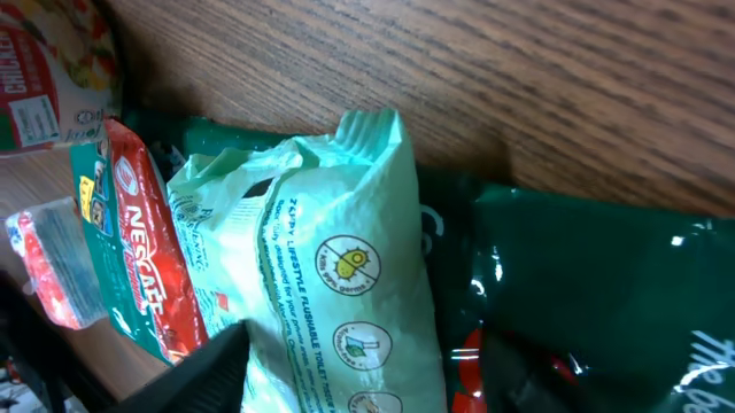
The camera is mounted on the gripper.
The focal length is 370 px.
If a laser pointer's dot moved from the pale green wipes packet at <333, 286> to the red Nescafe stick at <145, 264> on a screen displaying this picture, would it travel right or left?
A. right
B. left
Answer: B
If I add a logo on one half, which half makes it overlap the red Nescafe stick at <145, 264>, right or left?
A. right
B. left
Answer: B
Would 'it's to the right of the pale green wipes packet at <333, 286>' be a correct hint for locating the dark green pack at <597, 286> in this photo?
A. yes
B. no
Answer: A
Does the dark green pack at <597, 286> lie within pixel columns width / 2 to width?
A. yes
B. no
Answer: A
